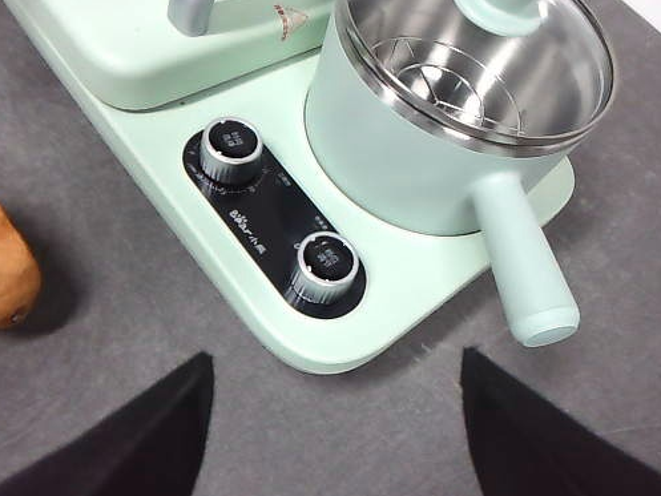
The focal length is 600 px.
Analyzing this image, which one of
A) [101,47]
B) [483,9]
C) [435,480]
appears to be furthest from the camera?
[435,480]

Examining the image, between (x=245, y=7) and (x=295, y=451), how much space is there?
256mm

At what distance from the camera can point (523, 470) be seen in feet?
0.299

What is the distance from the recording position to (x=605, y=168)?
0.508 m

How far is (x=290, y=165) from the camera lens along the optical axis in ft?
1.161

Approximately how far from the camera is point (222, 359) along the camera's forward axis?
34.3cm

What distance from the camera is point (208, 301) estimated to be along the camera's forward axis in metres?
0.358

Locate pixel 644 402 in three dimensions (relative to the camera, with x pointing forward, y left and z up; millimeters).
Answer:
(402, -208, -102)

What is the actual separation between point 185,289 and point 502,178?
19.1 cm

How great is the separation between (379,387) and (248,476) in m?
0.091

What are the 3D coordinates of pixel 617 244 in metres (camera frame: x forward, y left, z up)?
(0.467, -0.224, 0.003)

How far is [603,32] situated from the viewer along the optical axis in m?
0.335

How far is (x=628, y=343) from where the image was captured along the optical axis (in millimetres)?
422

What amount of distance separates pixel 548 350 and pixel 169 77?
29.5cm

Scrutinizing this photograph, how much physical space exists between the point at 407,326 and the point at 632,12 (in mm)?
526

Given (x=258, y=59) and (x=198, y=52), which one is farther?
(x=258, y=59)

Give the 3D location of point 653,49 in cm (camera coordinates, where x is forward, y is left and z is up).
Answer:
(61.8, -33.7, 20.7)

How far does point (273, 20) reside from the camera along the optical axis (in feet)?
1.190

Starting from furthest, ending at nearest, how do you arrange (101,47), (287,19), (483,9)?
(287,19)
(101,47)
(483,9)

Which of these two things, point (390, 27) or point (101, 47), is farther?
point (390, 27)

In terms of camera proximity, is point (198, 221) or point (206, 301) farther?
point (206, 301)

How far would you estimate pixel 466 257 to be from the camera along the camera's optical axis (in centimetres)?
35.4

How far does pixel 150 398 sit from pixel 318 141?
26.7cm
